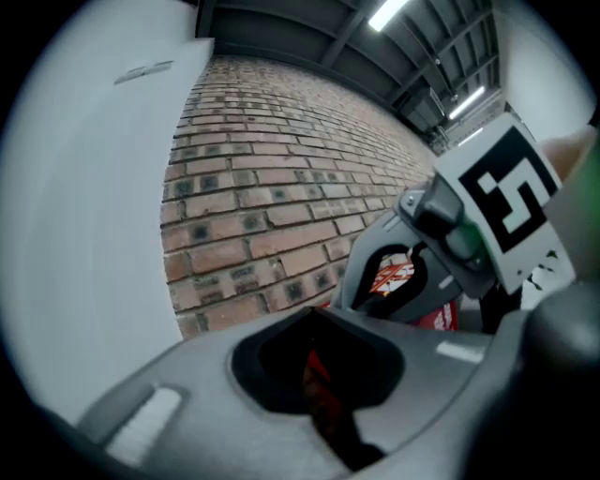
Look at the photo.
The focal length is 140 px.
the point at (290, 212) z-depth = 35.7 centimeters
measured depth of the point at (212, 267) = 24.9 centimeters
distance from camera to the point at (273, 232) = 32.3 centimeters
